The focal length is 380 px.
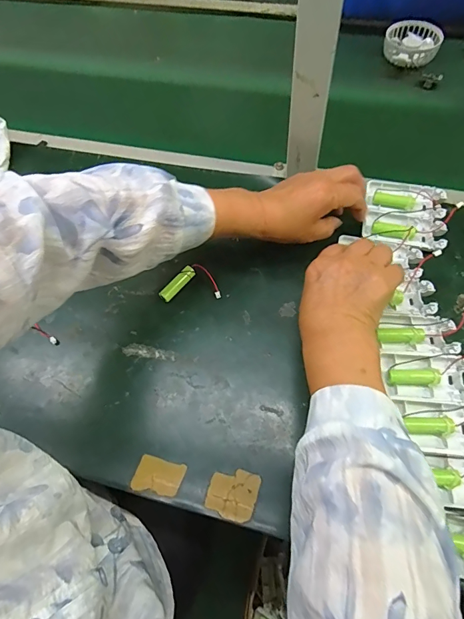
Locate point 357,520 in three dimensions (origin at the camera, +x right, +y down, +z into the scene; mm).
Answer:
(72, 121, 216)

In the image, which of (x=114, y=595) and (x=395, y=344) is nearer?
(x=114, y=595)

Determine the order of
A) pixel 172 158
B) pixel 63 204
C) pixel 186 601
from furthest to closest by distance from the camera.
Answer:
1. pixel 172 158
2. pixel 186 601
3. pixel 63 204

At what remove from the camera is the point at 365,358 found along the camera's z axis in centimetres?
29.8

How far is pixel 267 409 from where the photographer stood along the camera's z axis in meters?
0.379

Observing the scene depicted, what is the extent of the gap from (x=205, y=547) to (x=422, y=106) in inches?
27.16

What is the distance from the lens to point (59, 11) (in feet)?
2.529

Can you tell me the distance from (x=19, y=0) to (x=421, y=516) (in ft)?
3.776

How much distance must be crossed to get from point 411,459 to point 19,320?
28.0cm

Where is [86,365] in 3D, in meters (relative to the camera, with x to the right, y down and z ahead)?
(-0.162, 0.062, 0.416)

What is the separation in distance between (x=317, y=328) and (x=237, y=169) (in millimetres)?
299

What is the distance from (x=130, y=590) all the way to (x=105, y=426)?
0.148 meters

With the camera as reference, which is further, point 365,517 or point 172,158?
point 172,158

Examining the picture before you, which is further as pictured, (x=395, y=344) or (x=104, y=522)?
(x=395, y=344)

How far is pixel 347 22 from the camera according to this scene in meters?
0.662

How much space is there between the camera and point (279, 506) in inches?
13.29

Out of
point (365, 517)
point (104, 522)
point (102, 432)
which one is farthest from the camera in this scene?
point (102, 432)

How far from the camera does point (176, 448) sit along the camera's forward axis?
371 millimetres

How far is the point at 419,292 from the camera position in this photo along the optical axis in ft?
1.356

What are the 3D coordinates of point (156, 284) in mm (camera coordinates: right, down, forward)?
(-92, -31, 453)

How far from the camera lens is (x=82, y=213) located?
0.960ft

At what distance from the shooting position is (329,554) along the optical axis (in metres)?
0.214

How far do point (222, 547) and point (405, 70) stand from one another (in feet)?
2.521
